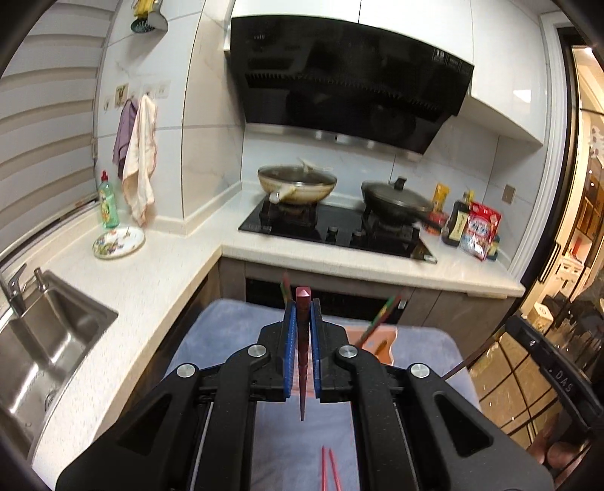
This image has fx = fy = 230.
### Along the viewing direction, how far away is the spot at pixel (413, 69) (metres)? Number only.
0.569

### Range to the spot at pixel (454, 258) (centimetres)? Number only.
86.3

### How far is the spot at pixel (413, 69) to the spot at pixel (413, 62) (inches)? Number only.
1.2

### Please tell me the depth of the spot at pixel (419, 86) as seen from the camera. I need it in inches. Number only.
24.2

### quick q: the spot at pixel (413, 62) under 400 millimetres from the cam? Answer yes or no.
No.

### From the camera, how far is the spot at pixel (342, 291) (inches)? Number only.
30.1

